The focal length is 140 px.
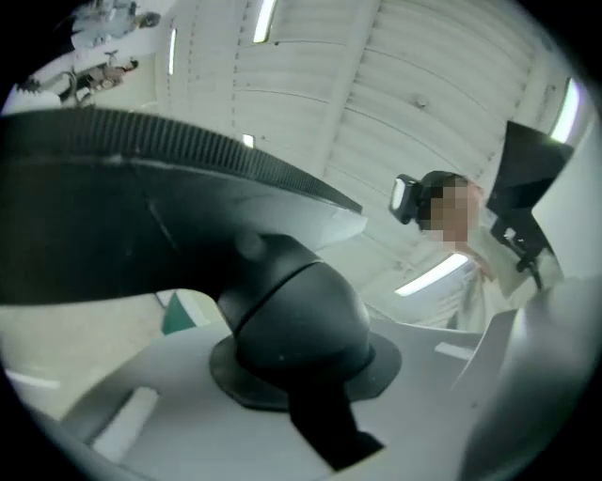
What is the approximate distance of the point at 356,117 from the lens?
1214 mm

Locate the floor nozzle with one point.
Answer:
[296,314]

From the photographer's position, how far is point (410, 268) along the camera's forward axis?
193.9 cm

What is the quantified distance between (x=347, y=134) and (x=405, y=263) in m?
2.054

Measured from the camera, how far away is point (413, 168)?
1215 millimetres

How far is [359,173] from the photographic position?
160.5 cm

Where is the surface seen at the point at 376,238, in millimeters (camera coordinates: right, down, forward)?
(1177, -13, 2014)

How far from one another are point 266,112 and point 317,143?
93.7 centimetres

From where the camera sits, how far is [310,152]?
1.758 m

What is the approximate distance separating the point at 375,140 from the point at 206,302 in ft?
11.970

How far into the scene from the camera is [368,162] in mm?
1463

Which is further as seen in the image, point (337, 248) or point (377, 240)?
point (337, 248)

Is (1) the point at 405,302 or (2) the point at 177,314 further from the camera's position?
(1) the point at 405,302

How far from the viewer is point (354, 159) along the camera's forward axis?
1534 millimetres

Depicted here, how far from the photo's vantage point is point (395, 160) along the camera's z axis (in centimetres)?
127.8

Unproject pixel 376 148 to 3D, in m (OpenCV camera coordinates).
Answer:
(0.865, -1.017, 1.321)

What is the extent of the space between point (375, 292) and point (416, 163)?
2.544 m

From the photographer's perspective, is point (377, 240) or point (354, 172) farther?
point (377, 240)
